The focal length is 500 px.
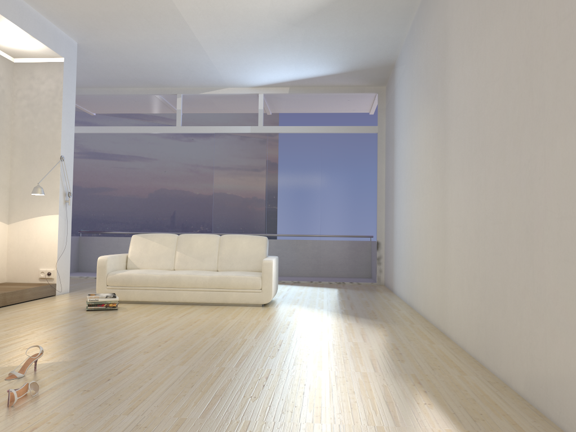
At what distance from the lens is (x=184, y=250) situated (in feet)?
21.7

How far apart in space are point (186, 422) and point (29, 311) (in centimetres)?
383

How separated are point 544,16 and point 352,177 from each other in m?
6.61

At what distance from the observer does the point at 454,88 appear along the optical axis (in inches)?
164

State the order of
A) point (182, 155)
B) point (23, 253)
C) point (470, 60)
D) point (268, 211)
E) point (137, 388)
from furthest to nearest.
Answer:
point (182, 155), point (268, 211), point (23, 253), point (470, 60), point (137, 388)

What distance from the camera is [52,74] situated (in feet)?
22.4

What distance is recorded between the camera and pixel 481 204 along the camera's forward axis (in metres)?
3.43

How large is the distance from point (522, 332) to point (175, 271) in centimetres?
447

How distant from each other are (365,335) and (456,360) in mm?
964

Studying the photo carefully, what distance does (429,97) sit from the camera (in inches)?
205

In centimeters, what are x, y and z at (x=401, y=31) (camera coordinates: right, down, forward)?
(151, -245, 664)

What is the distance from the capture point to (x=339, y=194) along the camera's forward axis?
9077 mm

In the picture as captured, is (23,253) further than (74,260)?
No

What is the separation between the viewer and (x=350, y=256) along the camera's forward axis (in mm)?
9017

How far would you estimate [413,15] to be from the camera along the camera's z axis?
20.2ft

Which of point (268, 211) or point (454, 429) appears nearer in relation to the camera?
point (454, 429)

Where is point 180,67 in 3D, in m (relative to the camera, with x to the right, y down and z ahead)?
(-1.77, -2.43, 8.18)

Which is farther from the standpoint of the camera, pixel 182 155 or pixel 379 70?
pixel 182 155

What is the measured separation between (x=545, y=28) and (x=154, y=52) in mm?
6222

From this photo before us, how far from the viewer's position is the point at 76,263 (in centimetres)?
1043

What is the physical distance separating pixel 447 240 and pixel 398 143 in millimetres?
3300

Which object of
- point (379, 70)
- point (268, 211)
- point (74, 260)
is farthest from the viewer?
point (74, 260)

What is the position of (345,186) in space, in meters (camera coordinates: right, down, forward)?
(1.04, -0.54, 9.07)
